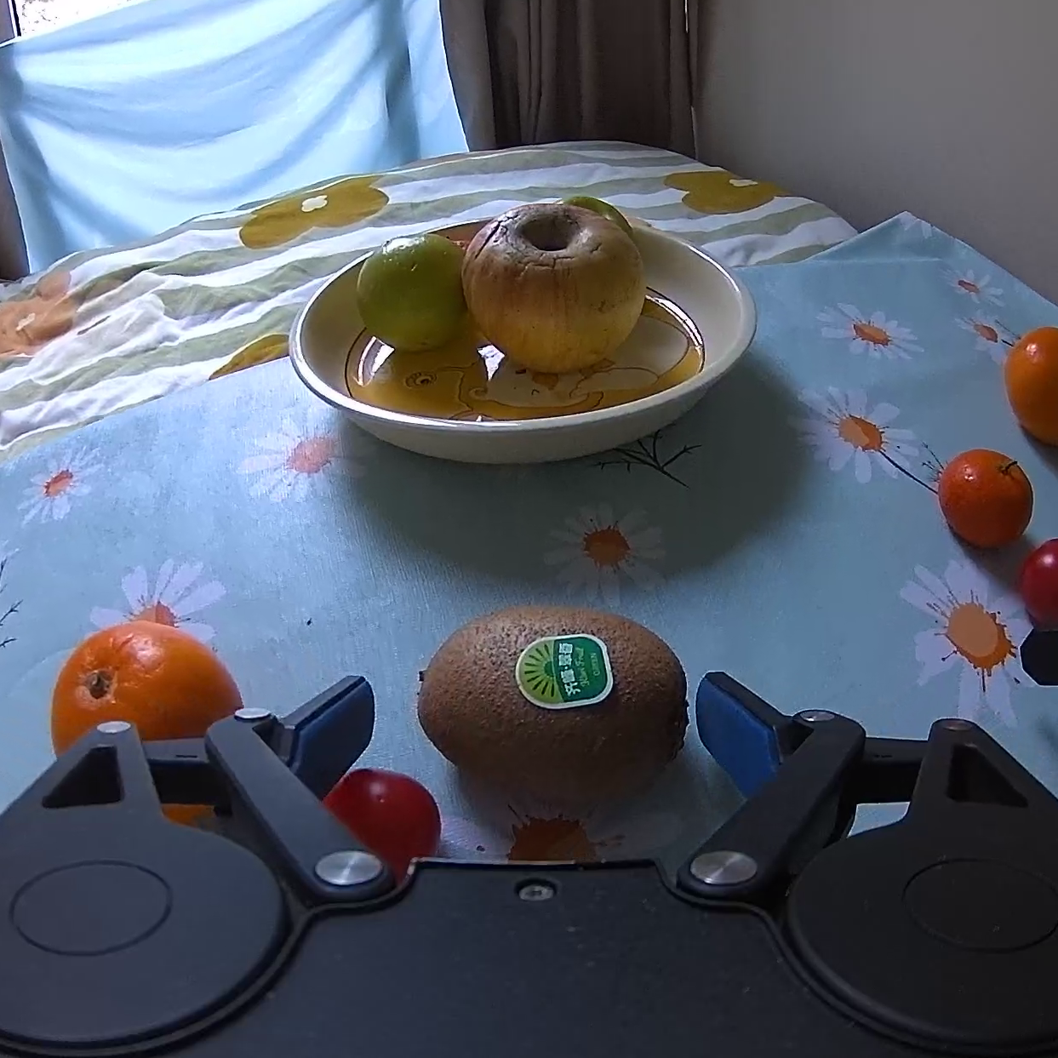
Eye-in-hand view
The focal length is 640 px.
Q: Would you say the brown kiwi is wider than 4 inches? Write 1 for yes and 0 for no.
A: 0
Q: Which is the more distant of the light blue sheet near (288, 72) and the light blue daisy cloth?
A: The light blue sheet.
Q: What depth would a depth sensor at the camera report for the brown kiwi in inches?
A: 4.9 inches.
